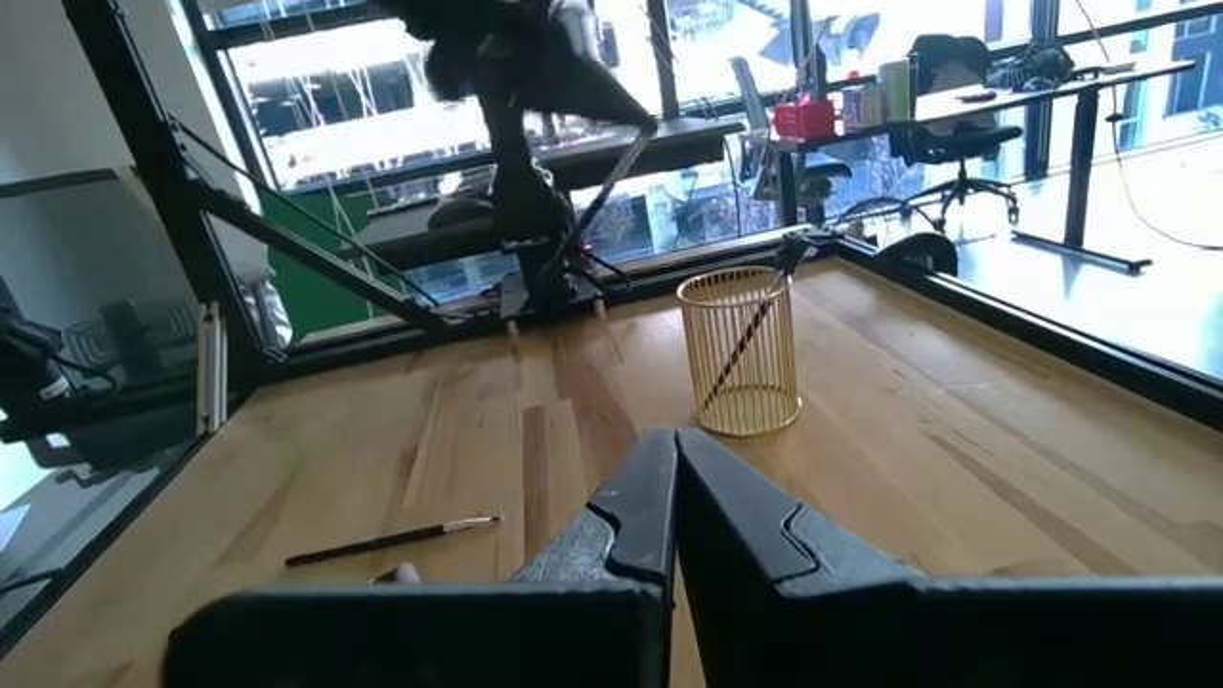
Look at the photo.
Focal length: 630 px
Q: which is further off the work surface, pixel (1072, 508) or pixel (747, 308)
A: pixel (747, 308)
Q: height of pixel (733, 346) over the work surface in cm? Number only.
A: 6.7
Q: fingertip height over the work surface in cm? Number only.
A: 18.4
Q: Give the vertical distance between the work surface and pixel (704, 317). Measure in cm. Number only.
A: 8.9
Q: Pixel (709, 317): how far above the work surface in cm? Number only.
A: 8.9
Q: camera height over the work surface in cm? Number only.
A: 24.5
